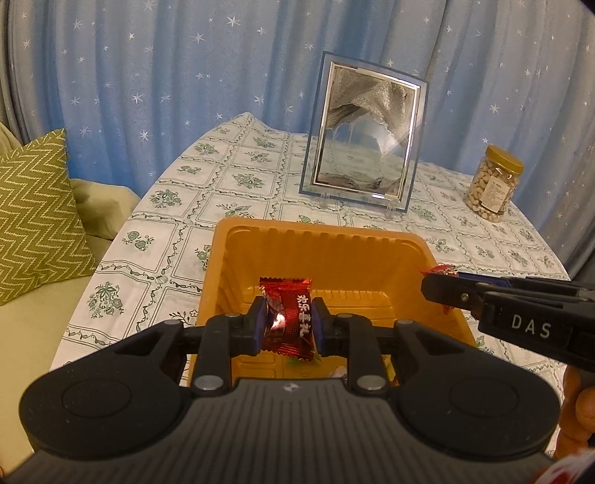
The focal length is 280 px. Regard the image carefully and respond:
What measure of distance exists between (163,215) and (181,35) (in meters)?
0.517

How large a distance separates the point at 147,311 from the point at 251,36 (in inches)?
24.10

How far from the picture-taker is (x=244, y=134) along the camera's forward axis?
557 millimetres

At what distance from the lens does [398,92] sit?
13.96 inches

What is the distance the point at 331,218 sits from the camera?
381 mm

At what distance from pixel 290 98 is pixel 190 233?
1.526ft

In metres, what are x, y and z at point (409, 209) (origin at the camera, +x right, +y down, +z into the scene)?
(0.203, -0.045, 0.442)

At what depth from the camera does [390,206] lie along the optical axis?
407 millimetres

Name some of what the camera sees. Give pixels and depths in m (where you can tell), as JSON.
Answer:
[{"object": "green zigzag cushion", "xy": [35, 212]}, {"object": "red candy", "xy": [288, 320], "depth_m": 0.145}, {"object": "orange tray", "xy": [324, 256], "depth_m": 0.267}]

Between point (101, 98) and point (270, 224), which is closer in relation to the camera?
point (270, 224)

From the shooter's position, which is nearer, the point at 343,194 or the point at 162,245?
the point at 162,245

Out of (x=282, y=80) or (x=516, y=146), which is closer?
(x=282, y=80)

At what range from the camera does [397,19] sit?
1.455 ft

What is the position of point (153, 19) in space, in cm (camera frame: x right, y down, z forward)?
(-33.9, -53.3, 46.3)

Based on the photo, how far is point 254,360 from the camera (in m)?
0.215

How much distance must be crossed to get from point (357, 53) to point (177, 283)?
0.669 m

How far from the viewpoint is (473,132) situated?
628 millimetres

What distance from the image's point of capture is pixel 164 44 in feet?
1.724
